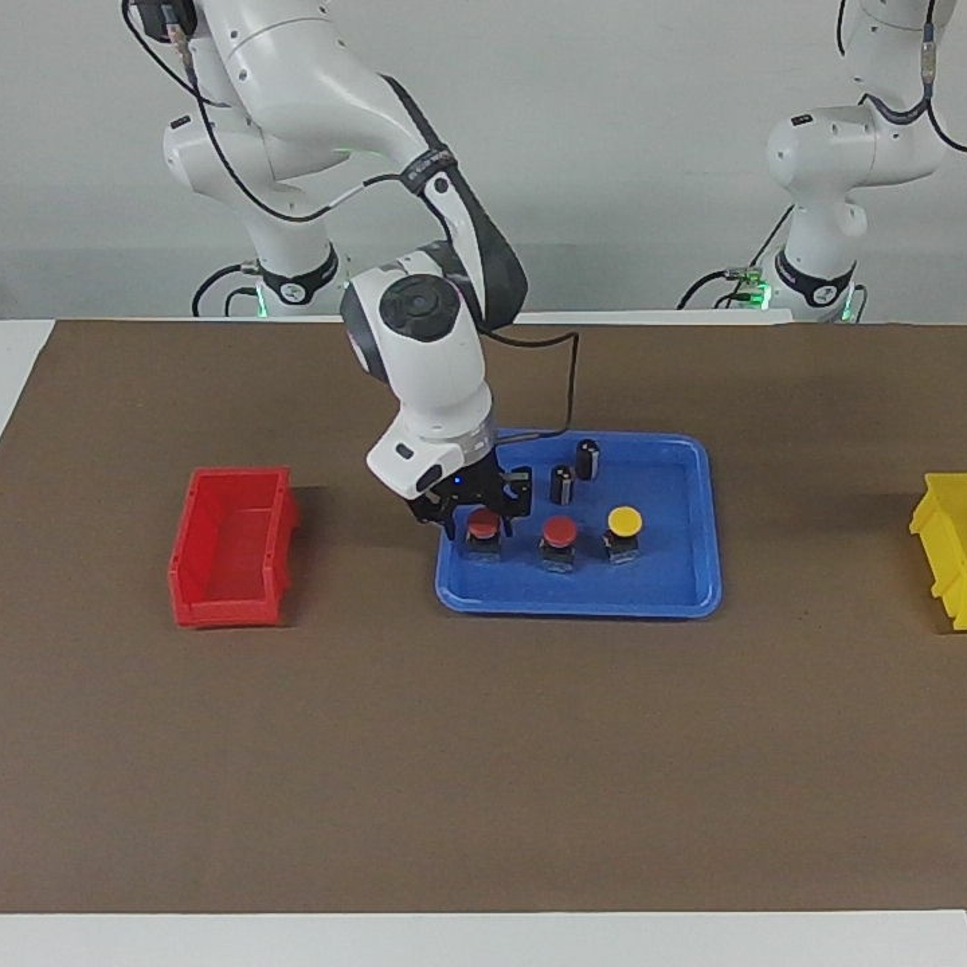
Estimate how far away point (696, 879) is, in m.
0.800
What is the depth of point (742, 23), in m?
1.501
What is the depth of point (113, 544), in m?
1.010
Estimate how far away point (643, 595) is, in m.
0.982
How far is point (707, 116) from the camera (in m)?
1.652
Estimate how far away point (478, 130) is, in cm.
165.8
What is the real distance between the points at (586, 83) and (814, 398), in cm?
83.6
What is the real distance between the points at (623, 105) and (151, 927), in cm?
152.9
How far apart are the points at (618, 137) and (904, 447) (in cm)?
93.7
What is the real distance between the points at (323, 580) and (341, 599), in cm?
3.6
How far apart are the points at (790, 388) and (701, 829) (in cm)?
62.3
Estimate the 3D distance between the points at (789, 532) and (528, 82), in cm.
104.9
